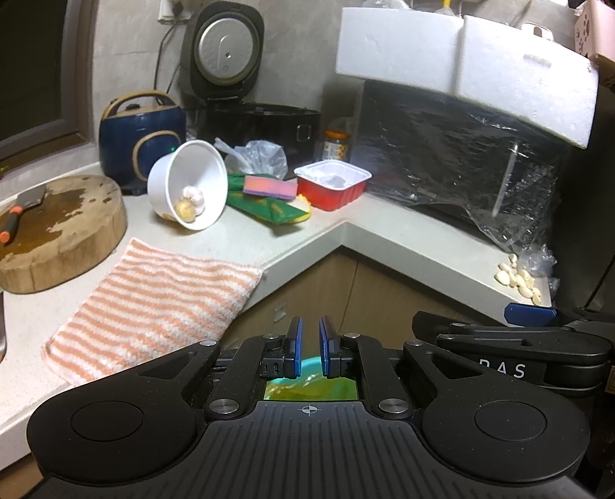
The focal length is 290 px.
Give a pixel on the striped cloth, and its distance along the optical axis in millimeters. 154,307, 288 mm
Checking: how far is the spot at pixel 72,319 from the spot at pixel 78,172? The Euclidean distance from the spot at pixel 72,319 to the spot at pixel 78,172 measures 516 mm.
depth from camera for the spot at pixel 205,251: The camera depth at the spot at pixel 205,251 is 404 mm.
